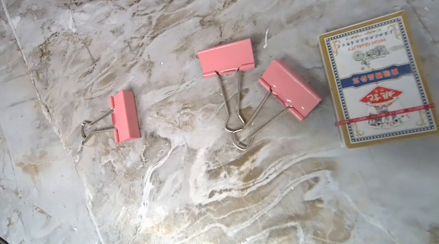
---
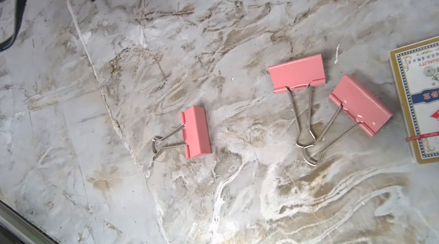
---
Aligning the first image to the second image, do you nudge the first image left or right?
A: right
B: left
A: right
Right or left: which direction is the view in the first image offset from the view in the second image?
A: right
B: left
A: right
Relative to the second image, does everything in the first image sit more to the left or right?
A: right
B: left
B: left
